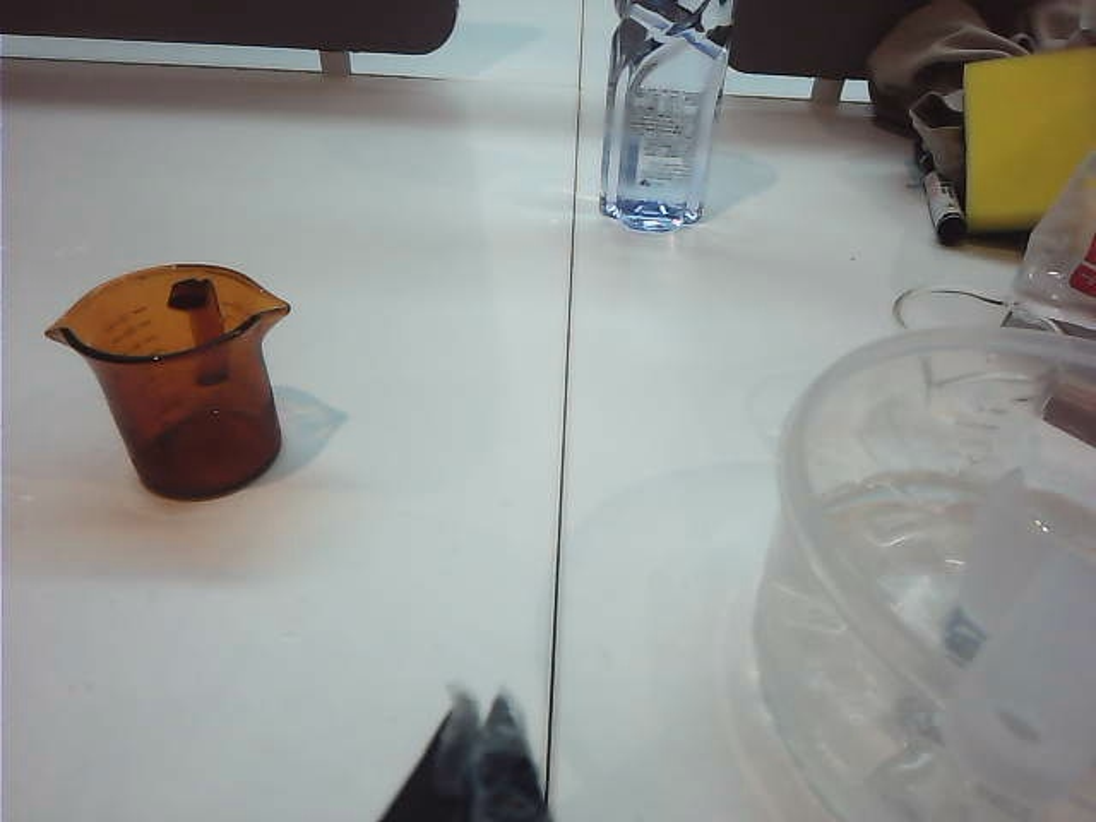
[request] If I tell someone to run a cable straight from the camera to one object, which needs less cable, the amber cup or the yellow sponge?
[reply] the amber cup
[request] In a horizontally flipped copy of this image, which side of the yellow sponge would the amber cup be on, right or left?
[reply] right
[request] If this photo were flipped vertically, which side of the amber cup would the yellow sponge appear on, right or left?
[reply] right
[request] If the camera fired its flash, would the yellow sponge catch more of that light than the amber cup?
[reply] no
